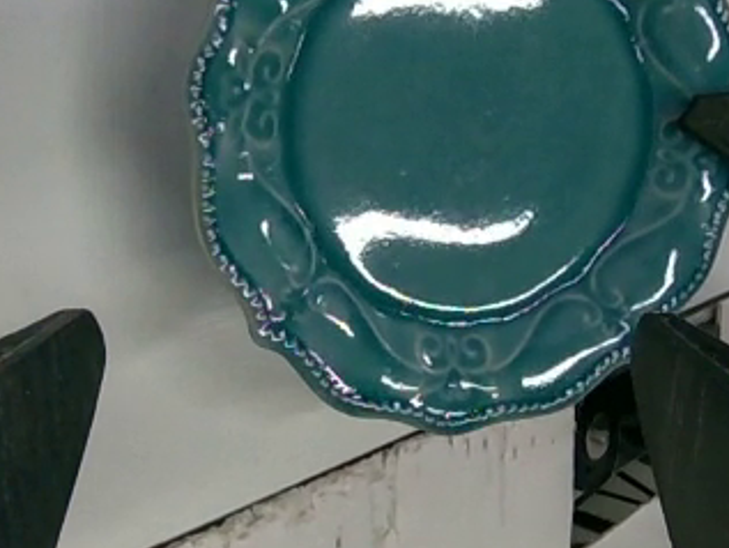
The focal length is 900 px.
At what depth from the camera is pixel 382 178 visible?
292mm

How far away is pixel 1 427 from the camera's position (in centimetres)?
11.6

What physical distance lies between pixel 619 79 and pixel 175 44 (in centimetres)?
15.9

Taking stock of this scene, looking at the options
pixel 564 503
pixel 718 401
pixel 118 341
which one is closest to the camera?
pixel 718 401

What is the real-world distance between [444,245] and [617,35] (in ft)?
0.313

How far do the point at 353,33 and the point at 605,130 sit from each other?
0.325 ft

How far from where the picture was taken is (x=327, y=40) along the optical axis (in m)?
0.276

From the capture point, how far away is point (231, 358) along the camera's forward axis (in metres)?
0.363

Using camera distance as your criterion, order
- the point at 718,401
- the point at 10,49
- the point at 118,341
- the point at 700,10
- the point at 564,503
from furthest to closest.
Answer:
the point at 564,503
the point at 118,341
the point at 700,10
the point at 10,49
the point at 718,401

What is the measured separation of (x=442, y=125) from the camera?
0.295m

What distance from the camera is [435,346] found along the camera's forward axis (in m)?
0.303

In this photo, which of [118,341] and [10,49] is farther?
[118,341]

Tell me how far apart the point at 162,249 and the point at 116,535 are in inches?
4.19

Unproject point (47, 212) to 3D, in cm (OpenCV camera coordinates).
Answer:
(-10.4, -2.0, 29.9)

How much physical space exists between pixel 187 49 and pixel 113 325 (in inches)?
4.05

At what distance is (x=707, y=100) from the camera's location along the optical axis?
30.6 centimetres

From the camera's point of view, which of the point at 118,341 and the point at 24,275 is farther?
the point at 118,341

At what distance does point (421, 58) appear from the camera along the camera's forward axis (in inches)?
11.34

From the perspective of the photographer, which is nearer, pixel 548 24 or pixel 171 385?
pixel 548 24

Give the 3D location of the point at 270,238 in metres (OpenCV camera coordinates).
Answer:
(-0.028, -0.011, 0.273)

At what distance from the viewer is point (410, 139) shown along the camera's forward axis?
29.3cm

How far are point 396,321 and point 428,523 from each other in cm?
20.4

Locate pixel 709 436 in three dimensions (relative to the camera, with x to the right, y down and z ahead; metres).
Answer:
(0.044, 0.021, 0.113)
